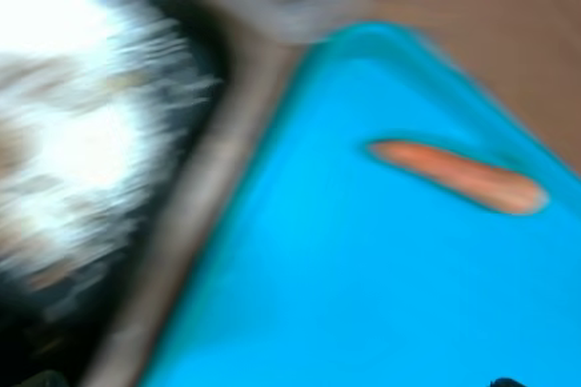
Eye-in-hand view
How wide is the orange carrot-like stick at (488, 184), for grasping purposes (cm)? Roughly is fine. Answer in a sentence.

The orange carrot-like stick at (488, 184) is roughly 2 cm across.

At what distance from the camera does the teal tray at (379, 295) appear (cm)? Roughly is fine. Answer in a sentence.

The teal tray at (379, 295) lies at roughly 27 cm from the camera.

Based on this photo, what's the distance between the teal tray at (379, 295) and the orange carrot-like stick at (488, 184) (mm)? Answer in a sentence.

The Euclidean distance from the teal tray at (379, 295) to the orange carrot-like stick at (488, 184) measures 94 mm.

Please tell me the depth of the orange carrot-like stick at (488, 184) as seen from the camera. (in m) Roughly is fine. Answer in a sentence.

The camera sees the orange carrot-like stick at (488, 184) at a depth of 0.26 m.

